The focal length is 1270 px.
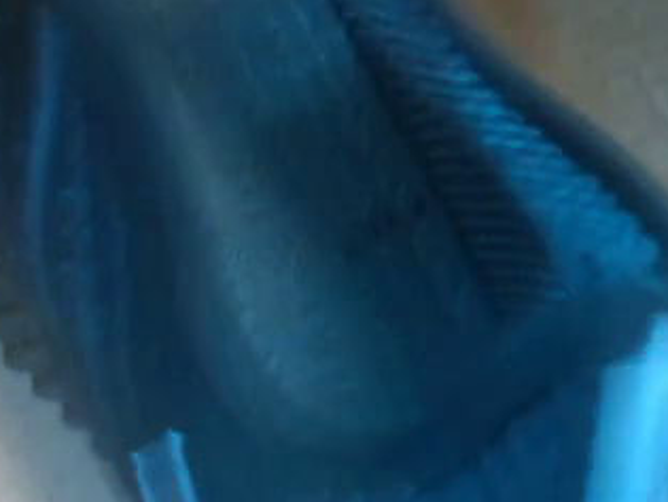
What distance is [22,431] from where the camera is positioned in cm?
21.0

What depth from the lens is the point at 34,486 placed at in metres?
0.209

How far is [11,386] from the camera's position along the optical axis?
8.27 inches

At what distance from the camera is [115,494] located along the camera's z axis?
0.697ft

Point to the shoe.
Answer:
(289,248)
